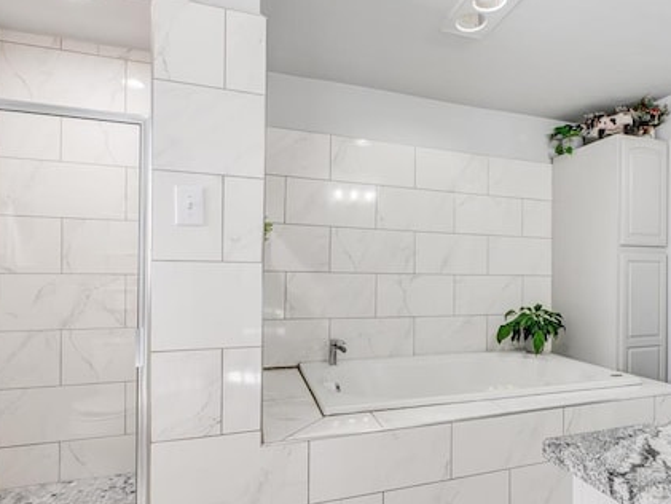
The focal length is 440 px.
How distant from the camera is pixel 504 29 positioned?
82.6 inches

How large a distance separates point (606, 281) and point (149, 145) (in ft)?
8.77

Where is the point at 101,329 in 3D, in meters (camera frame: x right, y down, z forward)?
(-0.90, 0.31, 1.82)

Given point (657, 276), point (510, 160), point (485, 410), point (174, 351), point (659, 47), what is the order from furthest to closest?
point (510, 160) > point (657, 276) > point (659, 47) > point (485, 410) > point (174, 351)

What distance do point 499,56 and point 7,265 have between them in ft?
7.94

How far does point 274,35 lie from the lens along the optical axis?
2.34 m

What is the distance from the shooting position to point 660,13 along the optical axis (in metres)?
1.87

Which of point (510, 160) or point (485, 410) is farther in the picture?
point (510, 160)

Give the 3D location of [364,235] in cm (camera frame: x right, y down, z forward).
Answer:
(20, -10, 284)

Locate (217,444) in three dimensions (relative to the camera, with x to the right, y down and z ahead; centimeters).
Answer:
(-39, 65, 150)

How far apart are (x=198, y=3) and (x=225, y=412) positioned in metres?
1.38

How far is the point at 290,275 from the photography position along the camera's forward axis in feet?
8.99

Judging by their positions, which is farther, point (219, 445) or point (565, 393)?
point (565, 393)

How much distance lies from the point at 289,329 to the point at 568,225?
209 cm

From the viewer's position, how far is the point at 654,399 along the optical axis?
1.93 metres

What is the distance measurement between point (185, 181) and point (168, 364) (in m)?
0.61

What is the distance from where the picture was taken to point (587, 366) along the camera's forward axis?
251 cm

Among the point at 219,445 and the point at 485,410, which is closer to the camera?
the point at 219,445

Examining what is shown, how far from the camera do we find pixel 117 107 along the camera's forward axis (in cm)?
245

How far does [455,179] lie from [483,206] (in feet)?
0.96

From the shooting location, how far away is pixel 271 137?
8.88 ft

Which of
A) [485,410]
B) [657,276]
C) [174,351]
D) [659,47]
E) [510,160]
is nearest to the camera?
[174,351]

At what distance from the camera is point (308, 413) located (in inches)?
71.9
